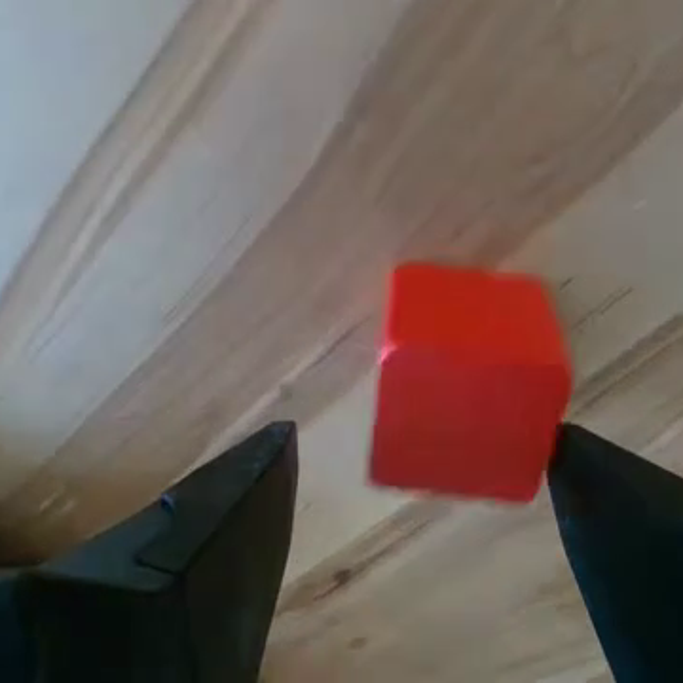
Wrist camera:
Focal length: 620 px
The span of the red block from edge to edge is 3cm.
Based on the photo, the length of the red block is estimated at 4cm.
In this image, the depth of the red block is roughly 9cm.
